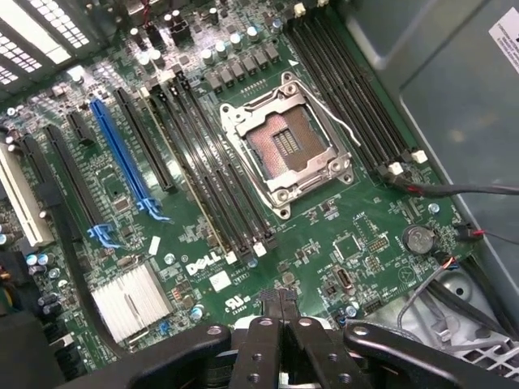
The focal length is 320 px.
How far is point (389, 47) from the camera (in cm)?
23.0
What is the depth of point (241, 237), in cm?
23.7
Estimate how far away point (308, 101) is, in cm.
25.2
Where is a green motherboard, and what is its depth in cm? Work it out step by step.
Position in the image: (337, 250)
Edge pixels: (80, 263), (337, 122)
Size in pixels = sqrt((337 - 80)^2 + (263 - 122)^2) = 293 px
Physical size ≈ 22.6 cm
Distance = focal length * physical size / size in pixels = 320 * 22.6 / 293 = 24.7 cm
